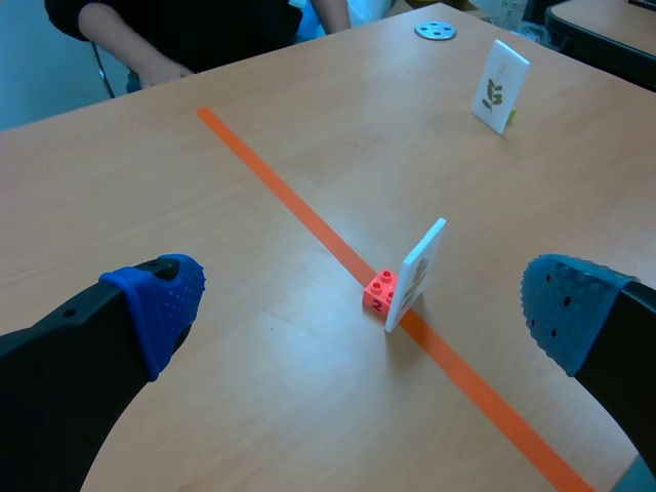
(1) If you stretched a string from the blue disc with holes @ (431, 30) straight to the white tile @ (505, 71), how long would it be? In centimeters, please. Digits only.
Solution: 29.4
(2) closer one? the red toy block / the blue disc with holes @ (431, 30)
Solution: red toy block
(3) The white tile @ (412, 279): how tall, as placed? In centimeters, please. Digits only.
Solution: 9.1
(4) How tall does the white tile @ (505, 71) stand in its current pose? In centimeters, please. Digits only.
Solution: 8.5
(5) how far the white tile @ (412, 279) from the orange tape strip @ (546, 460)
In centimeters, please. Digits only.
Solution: 16.0
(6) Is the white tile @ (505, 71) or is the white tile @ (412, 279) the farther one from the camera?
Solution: white tile @ (505, 71)
